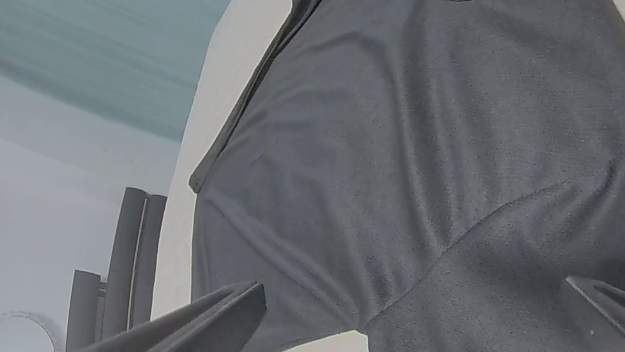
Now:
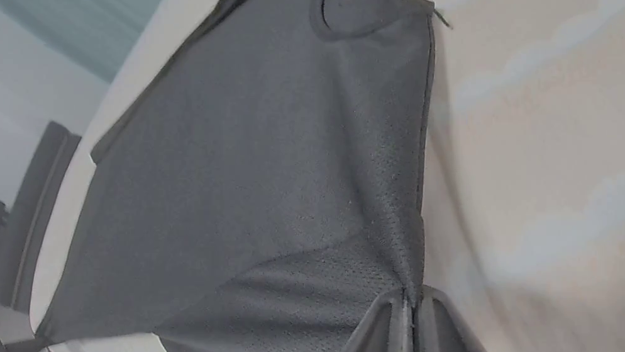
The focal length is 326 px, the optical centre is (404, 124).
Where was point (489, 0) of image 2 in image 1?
out of view
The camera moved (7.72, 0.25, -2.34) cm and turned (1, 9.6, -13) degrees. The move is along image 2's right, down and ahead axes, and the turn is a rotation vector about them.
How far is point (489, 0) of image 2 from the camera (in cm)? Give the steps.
In image 1: out of view, so can't triangulate
Estimated depth ≈ 18.1 cm
